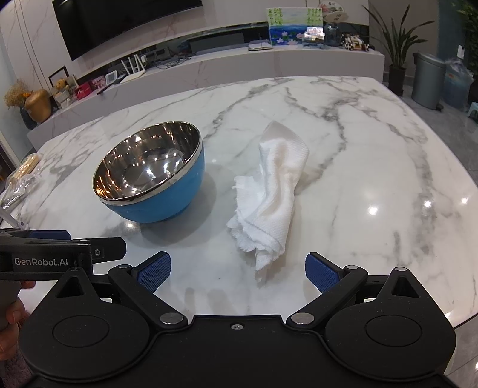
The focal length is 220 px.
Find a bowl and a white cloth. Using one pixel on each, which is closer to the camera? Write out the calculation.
Bowl: pixel (150, 177), depth ≈ 24.1 cm
White cloth: pixel (259, 223), depth ≈ 18.0 cm
Depths: 18.0 < 24.1
Closer to the camera: white cloth
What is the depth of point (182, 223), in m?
0.236
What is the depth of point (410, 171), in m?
0.229
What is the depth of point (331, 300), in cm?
6.4
